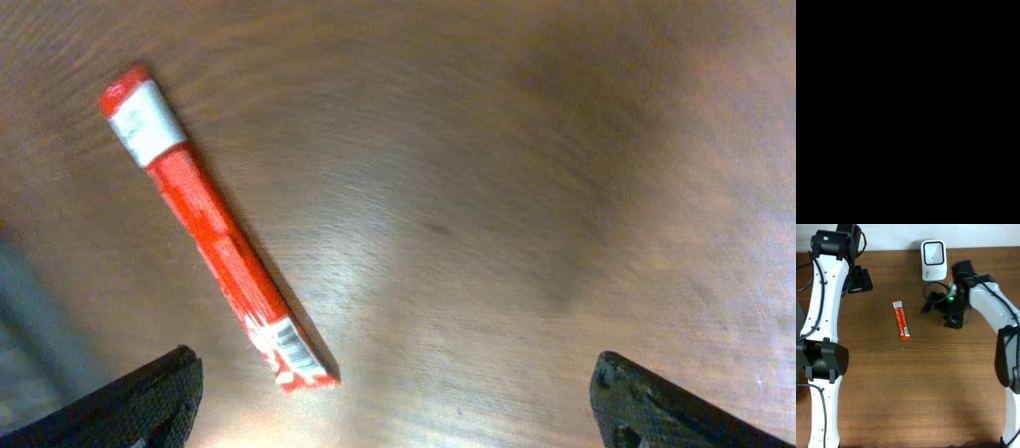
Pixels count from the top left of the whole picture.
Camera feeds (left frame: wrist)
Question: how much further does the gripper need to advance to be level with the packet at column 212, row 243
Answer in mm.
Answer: 80 mm.

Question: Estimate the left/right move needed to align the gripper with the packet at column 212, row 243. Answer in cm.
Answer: 7.8 cm to the left.

